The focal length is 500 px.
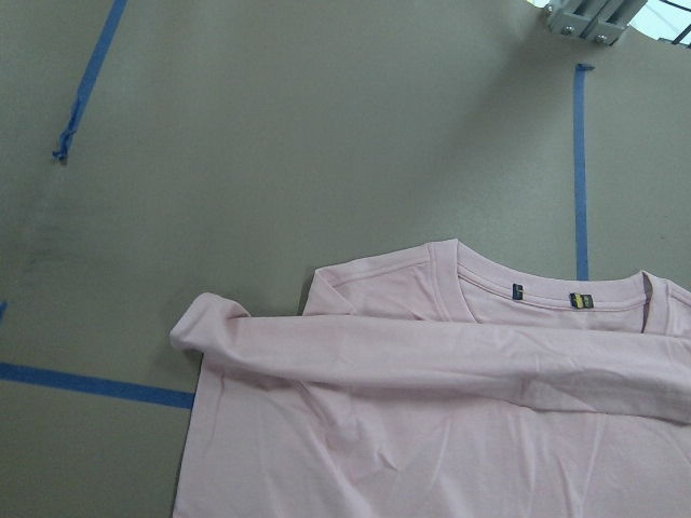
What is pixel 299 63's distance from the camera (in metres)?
0.413

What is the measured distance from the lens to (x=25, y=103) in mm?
363

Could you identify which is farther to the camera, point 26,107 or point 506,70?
point 506,70

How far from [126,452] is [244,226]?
0.535ft

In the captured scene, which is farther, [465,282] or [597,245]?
[597,245]

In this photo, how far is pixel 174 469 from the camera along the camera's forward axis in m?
0.301

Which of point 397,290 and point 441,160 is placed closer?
point 397,290

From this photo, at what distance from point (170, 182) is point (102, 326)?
0.110 m

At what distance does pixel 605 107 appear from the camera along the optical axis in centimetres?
44.9

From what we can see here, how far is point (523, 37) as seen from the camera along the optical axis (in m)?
0.461

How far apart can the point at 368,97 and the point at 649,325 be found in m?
0.283

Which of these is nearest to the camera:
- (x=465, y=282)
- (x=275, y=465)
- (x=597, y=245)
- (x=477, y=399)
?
(x=275, y=465)

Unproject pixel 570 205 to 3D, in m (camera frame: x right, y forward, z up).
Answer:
(0.183, 0.409, 0.046)

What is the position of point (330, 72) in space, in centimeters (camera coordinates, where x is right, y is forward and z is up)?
(-1.2, 41.4, 15.6)

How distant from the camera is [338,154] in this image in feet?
1.281

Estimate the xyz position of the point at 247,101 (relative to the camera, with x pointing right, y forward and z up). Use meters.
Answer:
(-0.077, 0.393, 0.125)

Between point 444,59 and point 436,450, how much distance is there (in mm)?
320

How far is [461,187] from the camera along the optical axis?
1.306ft

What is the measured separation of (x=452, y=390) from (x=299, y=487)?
11.7 cm

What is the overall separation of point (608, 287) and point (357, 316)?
201 mm

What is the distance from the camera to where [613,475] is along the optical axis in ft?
1.114

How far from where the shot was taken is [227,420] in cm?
31.5

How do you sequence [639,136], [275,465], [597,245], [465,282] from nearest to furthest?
[275,465], [465,282], [597,245], [639,136]
